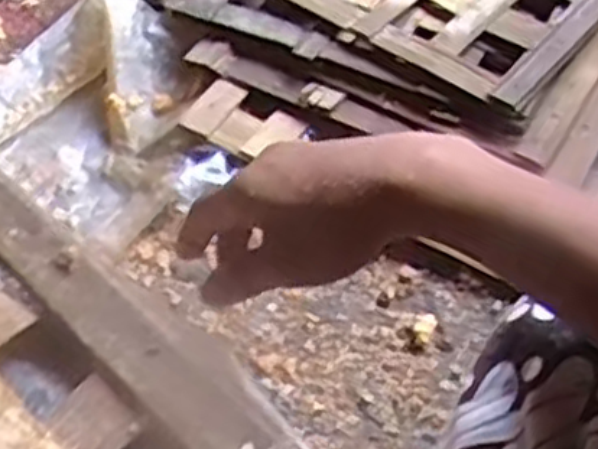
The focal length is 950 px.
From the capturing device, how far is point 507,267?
402mm

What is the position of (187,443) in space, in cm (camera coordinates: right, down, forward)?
(-4.2, 8.2, 36.7)

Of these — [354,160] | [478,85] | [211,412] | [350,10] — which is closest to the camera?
[211,412]

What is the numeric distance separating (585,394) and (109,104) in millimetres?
503

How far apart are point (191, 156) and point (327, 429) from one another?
0.241m

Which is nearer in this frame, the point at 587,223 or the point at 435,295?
the point at 587,223

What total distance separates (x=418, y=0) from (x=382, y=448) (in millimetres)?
367

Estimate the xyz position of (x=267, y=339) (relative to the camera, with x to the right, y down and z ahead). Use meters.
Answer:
(-0.022, 0.081, 0.682)

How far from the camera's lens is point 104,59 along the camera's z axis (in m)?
0.833

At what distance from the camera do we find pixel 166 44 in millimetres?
827

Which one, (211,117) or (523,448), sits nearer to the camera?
(523,448)

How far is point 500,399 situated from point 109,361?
0.600 feet

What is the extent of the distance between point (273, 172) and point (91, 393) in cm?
12.6

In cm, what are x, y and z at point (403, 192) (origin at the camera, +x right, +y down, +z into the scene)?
(4.4, -1.3, 39.8)

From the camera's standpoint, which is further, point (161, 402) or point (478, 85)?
point (478, 85)

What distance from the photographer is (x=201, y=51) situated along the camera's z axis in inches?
31.32

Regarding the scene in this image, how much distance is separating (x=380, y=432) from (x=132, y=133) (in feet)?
1.086

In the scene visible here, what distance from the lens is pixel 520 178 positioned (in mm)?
404

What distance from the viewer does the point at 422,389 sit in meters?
0.644

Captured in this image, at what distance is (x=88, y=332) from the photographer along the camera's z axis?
391mm

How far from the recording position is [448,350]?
2.172 feet

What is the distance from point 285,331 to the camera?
0.686 m

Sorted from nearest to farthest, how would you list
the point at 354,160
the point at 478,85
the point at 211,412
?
the point at 211,412
the point at 354,160
the point at 478,85
